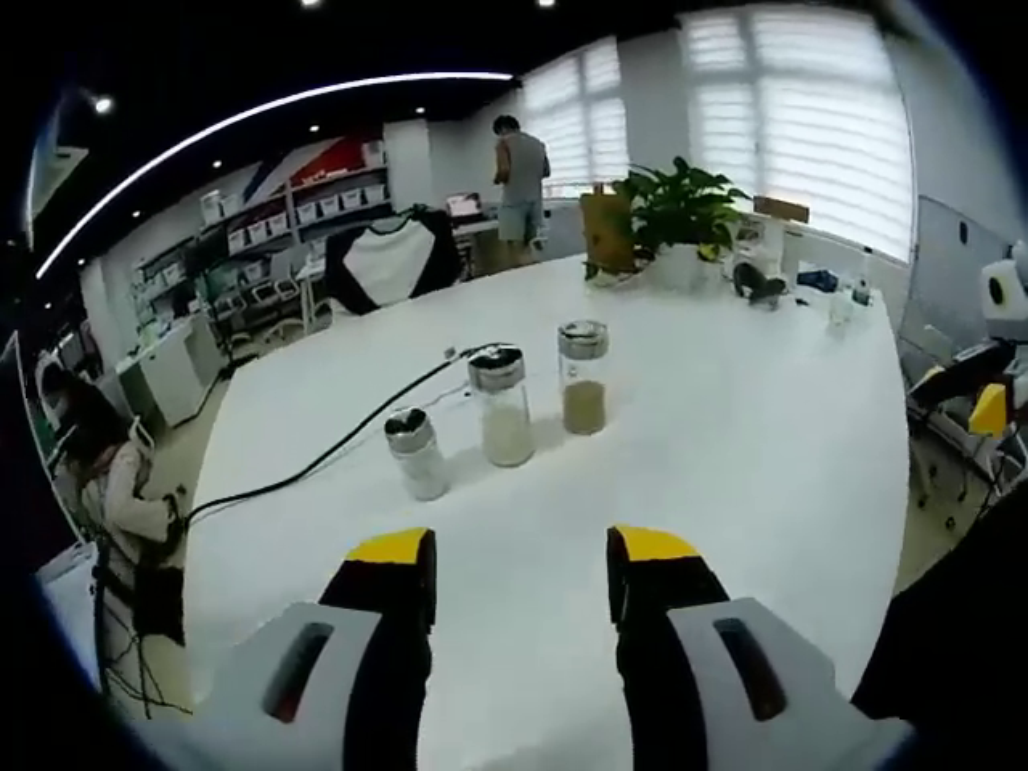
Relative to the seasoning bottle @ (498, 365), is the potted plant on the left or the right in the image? right
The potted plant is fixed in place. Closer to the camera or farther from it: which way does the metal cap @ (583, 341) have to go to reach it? farther
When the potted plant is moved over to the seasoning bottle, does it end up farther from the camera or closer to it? closer
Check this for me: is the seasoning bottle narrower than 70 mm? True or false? true
